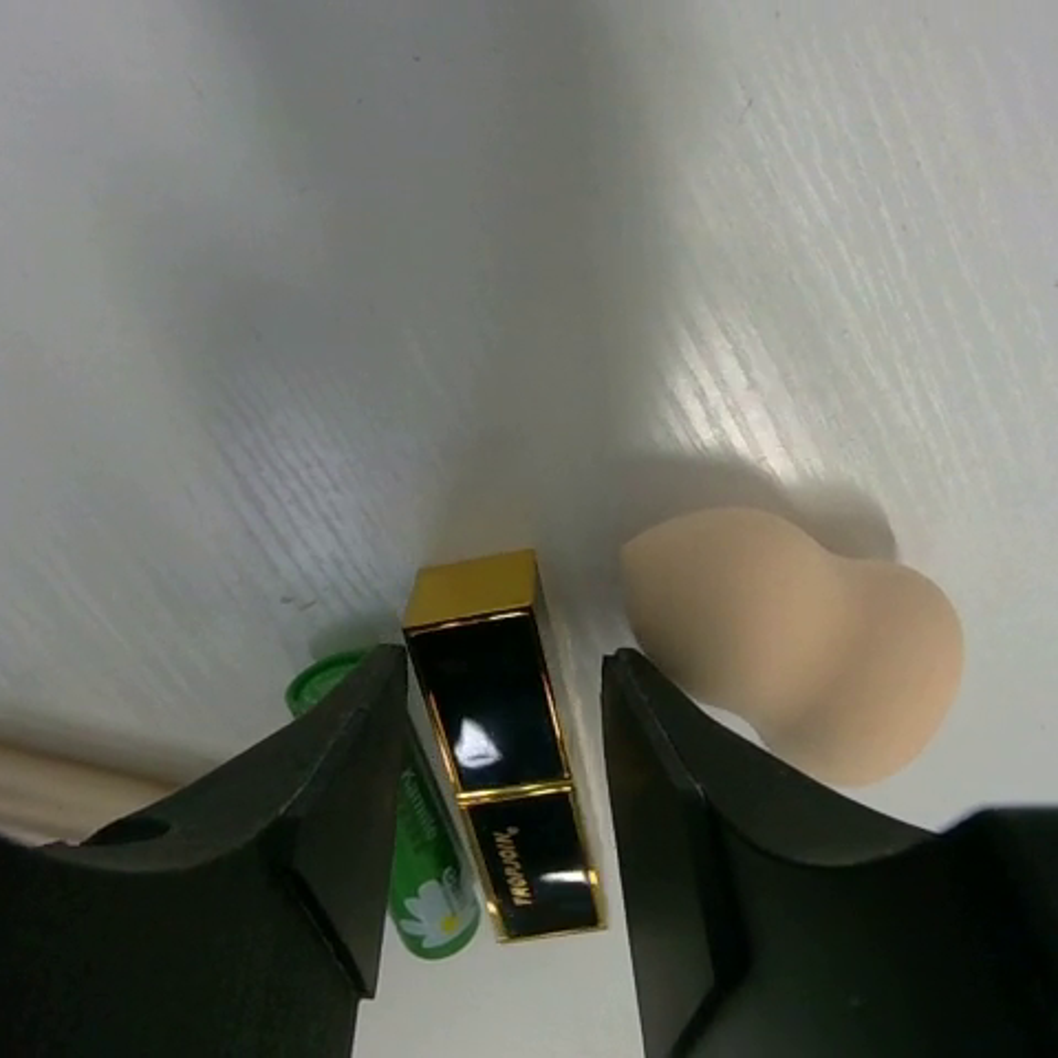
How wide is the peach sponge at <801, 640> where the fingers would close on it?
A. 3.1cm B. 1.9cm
A.
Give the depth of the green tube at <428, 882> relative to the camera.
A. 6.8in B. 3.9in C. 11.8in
A.
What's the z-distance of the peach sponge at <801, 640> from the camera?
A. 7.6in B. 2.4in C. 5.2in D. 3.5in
C.
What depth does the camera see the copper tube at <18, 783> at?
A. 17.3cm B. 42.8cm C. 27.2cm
A.
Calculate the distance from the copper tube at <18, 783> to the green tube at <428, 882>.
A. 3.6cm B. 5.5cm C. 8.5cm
C.
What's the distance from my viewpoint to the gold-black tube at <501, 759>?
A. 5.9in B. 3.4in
A.
